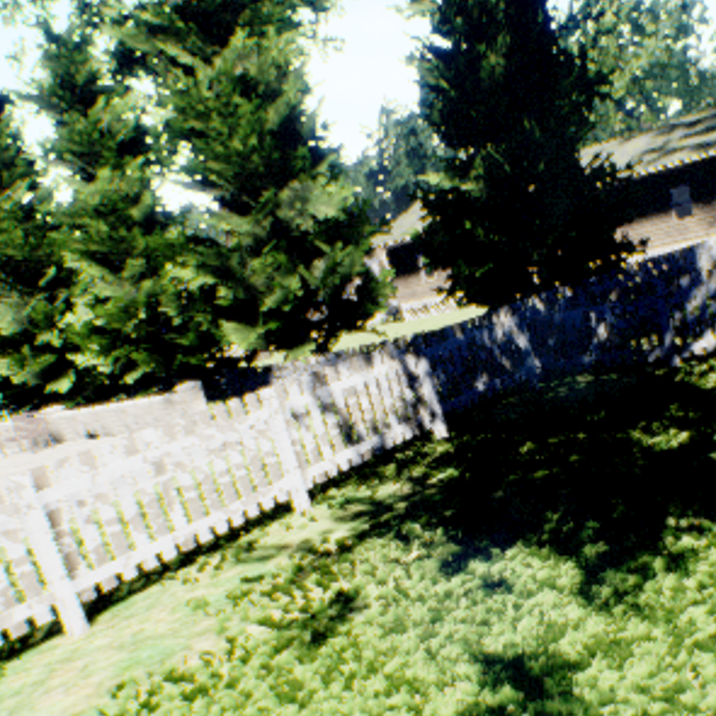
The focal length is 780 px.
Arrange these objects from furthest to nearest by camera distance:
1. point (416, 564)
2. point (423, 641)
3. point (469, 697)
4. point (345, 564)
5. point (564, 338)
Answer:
point (564, 338), point (345, 564), point (416, 564), point (423, 641), point (469, 697)

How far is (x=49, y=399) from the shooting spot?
28.3m

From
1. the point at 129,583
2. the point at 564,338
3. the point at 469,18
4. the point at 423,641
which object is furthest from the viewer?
the point at 469,18

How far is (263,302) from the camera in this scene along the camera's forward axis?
69.0 ft

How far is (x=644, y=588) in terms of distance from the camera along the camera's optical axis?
4.45 metres

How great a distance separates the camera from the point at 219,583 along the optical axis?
23.8ft

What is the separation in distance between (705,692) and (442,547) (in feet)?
10.3

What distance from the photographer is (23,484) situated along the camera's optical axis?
6.88m

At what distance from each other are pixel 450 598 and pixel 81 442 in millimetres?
19161

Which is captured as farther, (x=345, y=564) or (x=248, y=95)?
(x=248, y=95)

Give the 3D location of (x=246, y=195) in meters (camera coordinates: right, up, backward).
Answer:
(-2.52, 3.86, -20.74)

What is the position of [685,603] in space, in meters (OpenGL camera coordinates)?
(1.92, -1.44, -4.17)

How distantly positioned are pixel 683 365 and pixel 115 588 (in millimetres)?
8348

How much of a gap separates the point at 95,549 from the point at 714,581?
5.32 metres

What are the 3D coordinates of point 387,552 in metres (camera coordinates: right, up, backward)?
(0.27, -1.70, -6.64)

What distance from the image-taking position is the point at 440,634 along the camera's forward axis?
4690 mm

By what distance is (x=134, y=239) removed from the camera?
24035mm

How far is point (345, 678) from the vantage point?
14.8 ft

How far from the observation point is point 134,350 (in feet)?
81.0

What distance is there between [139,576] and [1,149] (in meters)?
22.2

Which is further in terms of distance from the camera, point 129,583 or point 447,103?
point 447,103

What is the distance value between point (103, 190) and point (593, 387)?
16.6 meters

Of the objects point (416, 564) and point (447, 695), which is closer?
point (447, 695)
